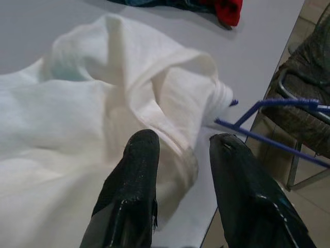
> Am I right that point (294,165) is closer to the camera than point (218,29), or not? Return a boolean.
false
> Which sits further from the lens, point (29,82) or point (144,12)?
point (144,12)
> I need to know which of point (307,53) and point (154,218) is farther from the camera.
point (307,53)
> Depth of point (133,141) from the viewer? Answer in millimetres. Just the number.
84
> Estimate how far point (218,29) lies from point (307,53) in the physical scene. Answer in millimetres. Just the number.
736
